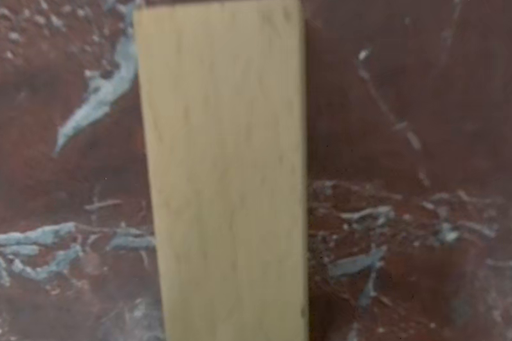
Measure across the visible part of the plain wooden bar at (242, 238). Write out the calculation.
True size ≈ 3.0 cm
Edges: (157, 245), (306, 233)
Apparent size = √((306 - 157)² + (245 - 233)²) = 149 px
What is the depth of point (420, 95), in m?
0.085
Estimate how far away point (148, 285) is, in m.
0.107
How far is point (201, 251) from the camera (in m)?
0.085
